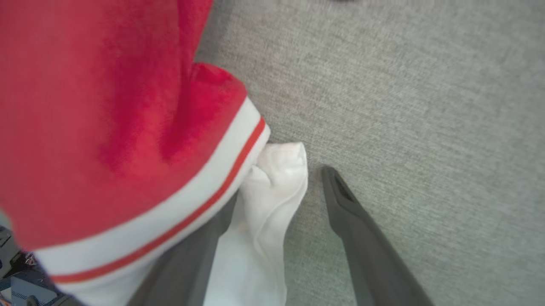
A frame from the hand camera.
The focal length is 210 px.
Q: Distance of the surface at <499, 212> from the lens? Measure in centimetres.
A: Approximately 9.2 centimetres.
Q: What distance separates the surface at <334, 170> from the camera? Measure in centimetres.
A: Looks like 9.3 centimetres.
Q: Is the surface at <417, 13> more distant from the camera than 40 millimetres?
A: Yes
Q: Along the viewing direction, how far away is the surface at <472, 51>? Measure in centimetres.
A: 8.0 centimetres from the camera.
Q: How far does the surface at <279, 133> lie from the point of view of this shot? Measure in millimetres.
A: Roughly 93 millimetres.
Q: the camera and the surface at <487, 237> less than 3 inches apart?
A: No
